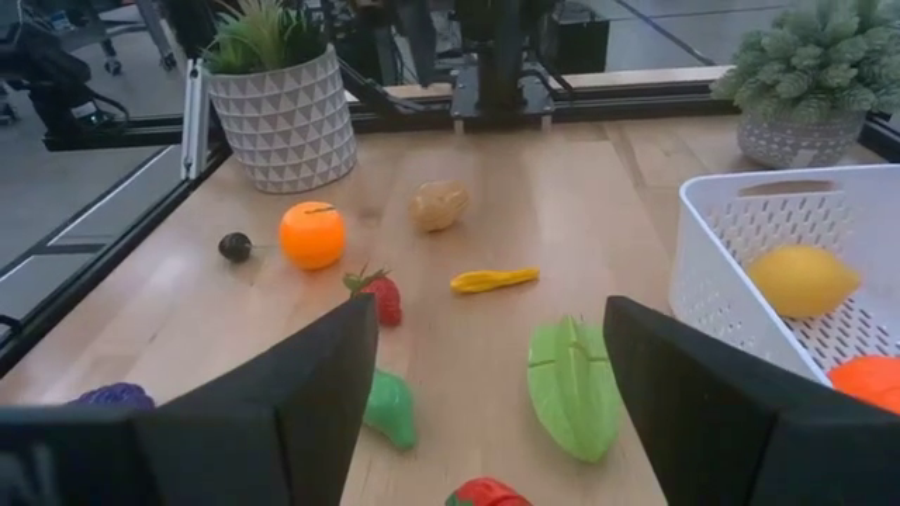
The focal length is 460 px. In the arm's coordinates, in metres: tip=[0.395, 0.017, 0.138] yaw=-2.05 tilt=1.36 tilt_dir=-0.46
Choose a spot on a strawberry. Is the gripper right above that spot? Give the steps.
Strawberry: at (376, 283)
Going straight down, the gripper lands: below the picture
Offset right in the picture ≈ -0.069 m
Offset up in the picture ≈ 0.168 m
Picture right, in the arm's axes = (cos(yaw), sin(yaw)) = (cos(-2.05), sin(-2.05)) = (-0.461, -0.887)
Picture up, in the arm's axes = (-sin(yaw), cos(yaw)) = (0.887, -0.461)
Move = offset right × picture right + offset up × picture up = -0.069 × (-0.461, -0.887) + 0.168 × (0.887, -0.461) = (0.181, -0.016) m
Target = tip + move = (0.395, 0.017) + (0.181, -0.016) = (0.576, 0.001) m
Distance to move = √(0.181² + (-0.016)²) = 0.182 m
Lined up (within 0.02 m)? 0.182 ≥ 0.02, so no
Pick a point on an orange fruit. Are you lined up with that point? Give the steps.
Orange fruit: at (311, 231)
Going straight down, the gripper lands: below the picture
Offset right in the picture ≈ -0.124 m
Offset up in the picture ≈ 0.222 m
Picture right, in the arm's axes = (cos(yaw), sin(yaw)) = (cos(-2.05), sin(-2.05)) = (-0.461, -0.887)
Picture up, in the arm's axes = (-sin(yaw), cos(yaw)) = (0.887, -0.461)
Move = offset right × picture right + offset up × picture up = -0.124 × (-0.461, -0.887) + 0.222 × (0.887, -0.461) = (0.254, 0.008) m
Target = tip + move = (0.395, 0.017) + (0.254, 0.008) = (0.649, 0.025) m
Distance to move = √(0.254² + 0.008²) = 0.254 m
Lined up (within 0.02 m)? 0.254 ≥ 0.02, so no
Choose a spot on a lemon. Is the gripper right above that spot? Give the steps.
Lemon: at (802, 276)
Going straight down, the gripper lands: below the picture
Offset right in the picture ≈ 0.189 m
Offset up in the picture ≈ 0.137 m
Picture right, in the arm's axes = (cos(yaw), sin(yaw)) = (cos(-2.05), sin(-2.05)) = (-0.461, -0.887)
Picture up, in the arm's axes = (-sin(yaw), cos(yaw)) = (0.887, -0.461)
Move = offset right × picture right + offset up × picture up = 0.189 × (-0.461, -0.887) + 0.137 × (0.887, -0.461) = (0.034, -0.231) m
Target = tip + move = (0.395, 0.017) + (0.034, -0.231) = (0.429, -0.214) m
Distance to move = √(0.034² + (-0.231)²) = 0.233 m
Lined up (within 0.02 m)? 0.233 ≥ 0.02, so no
